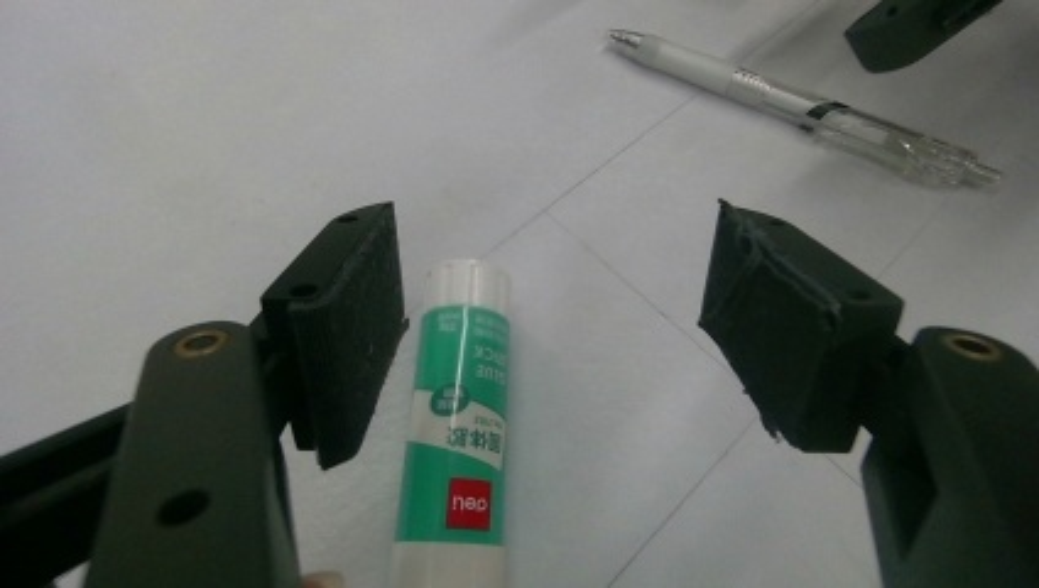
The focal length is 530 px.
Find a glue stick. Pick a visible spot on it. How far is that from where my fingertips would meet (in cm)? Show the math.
Where the fingertips would meet: at (543, 271), depth ~ 10.8 cm
Glue stick: at (449, 547), depth ~ 11.3 cm
Forward = object depth - fingertip depth = 11.3 - 10.8 = 0.5 cm
Right of the fingertips ~ -2.0 cm
Down from the fingertips ~ 5.8 cm
Straight-line distance = sqrt(forward**2 + right**2 + down**2) = sqrt(0.5**2 + (-2.0)**2 + 5.8**2) = 6.2 cm
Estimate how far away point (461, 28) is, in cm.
22.8
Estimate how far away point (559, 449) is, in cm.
14.5
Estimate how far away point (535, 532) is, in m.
0.136
